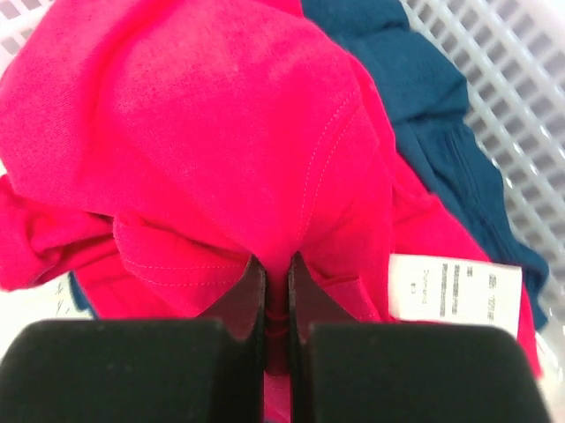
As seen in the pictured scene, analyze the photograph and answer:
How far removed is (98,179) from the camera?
13.1cm

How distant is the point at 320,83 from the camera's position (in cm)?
13.7

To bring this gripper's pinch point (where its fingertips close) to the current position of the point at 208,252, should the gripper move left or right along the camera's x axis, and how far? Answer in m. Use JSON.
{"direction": "left", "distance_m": 0.028}

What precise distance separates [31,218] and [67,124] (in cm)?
4.2

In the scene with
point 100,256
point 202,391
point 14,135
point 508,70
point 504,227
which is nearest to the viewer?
point 202,391

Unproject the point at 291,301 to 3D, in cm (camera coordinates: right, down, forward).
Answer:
(0.2, 2.3, 9.4)

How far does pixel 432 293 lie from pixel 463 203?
0.075m

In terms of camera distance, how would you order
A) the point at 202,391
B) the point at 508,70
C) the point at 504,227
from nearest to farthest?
the point at 202,391 < the point at 508,70 < the point at 504,227

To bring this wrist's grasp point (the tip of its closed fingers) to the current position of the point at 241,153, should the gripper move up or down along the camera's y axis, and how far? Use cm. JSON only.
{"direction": "up", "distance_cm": 4.2}

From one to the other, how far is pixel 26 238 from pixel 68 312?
8.4 centimetres

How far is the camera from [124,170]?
132 millimetres

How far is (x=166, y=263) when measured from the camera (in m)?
0.135

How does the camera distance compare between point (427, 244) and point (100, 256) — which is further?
point (427, 244)

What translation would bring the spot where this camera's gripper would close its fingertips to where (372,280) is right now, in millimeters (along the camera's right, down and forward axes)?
(41, 10, 5)

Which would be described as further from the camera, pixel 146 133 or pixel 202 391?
pixel 146 133

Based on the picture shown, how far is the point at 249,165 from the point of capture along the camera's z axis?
0.423ft

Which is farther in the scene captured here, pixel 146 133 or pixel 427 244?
pixel 427 244

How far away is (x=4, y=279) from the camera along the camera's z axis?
0.443ft

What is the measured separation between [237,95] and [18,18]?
0.371 ft

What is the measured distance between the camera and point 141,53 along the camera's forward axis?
0.129 meters

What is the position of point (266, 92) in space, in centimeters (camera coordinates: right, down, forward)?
(-0.6, -4.6, 13.0)

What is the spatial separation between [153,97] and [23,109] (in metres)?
0.047

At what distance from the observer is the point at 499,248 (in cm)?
20.7

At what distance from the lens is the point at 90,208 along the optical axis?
0.134 meters

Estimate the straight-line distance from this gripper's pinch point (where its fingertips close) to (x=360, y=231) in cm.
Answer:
3.7

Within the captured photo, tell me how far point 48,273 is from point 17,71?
0.081 metres

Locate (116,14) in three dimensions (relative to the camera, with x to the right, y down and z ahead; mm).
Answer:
(-63, -76, 130)
